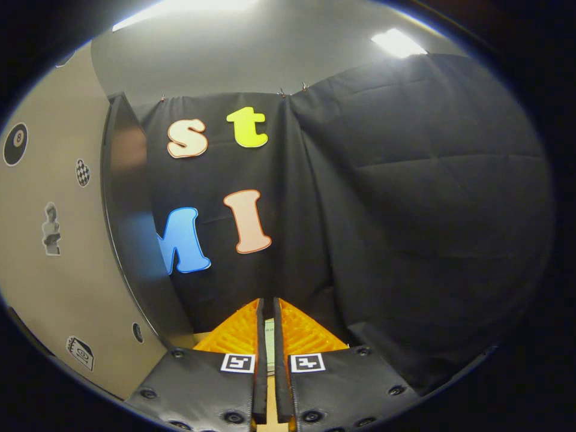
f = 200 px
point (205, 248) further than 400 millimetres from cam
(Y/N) Y.
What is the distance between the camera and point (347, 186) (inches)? 30.9 inches.
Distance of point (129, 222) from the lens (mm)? 292 millimetres.
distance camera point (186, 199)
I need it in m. 0.715 metres.
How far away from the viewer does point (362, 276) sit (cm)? 75.8 centimetres.
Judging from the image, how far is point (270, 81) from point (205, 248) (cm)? 118.0 centimetres.
